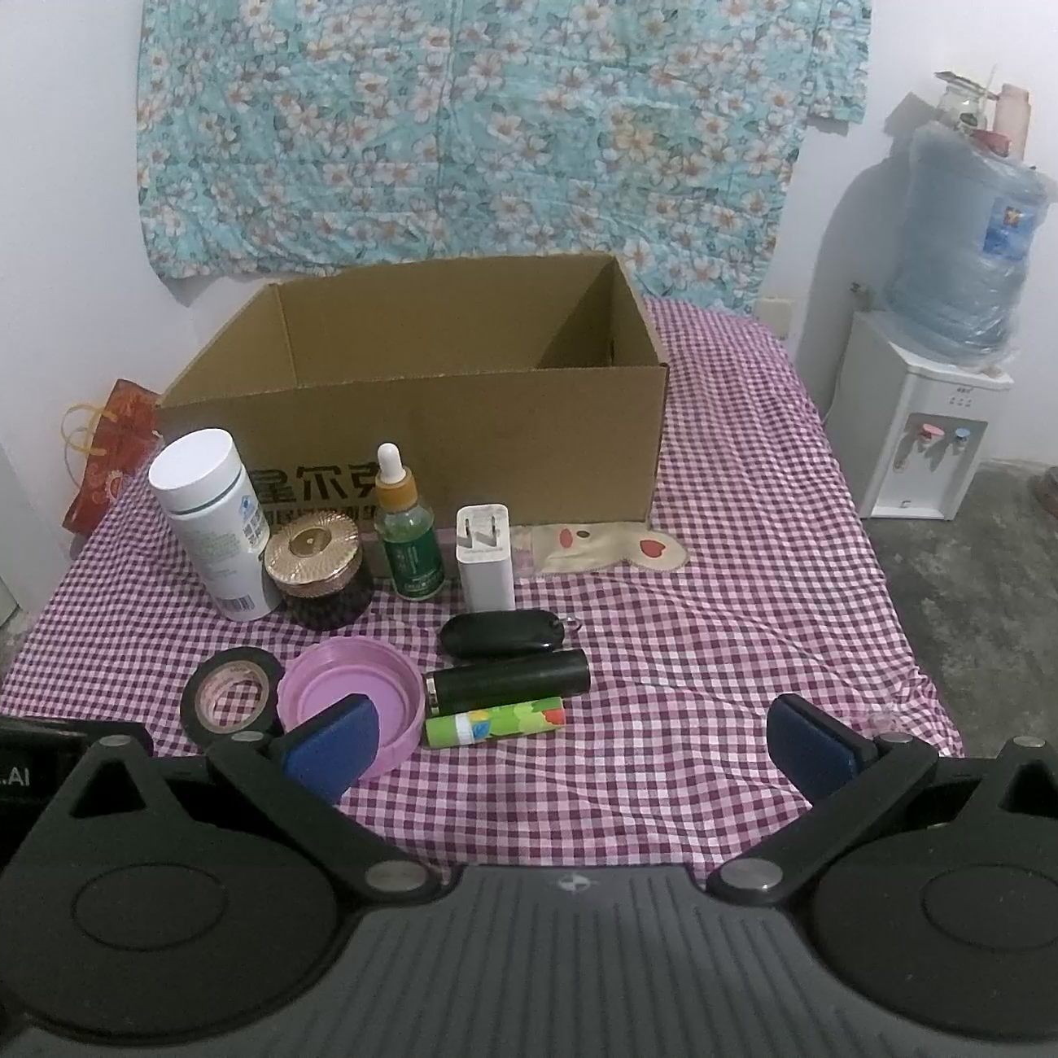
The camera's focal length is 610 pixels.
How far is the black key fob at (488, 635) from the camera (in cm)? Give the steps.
True size ~ 6.7 cm
Edge pixels: (437, 640), (566, 628)
Size in pixels = sqrt((566 - 437)**2 + (640 - 628)**2) = 130 px
Depth = focal length * true size / size in pixels = 610 * 6.7 / 130 = 31.4 cm
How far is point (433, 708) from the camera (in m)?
0.273
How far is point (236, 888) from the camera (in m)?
0.048
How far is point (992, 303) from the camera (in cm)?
78.3
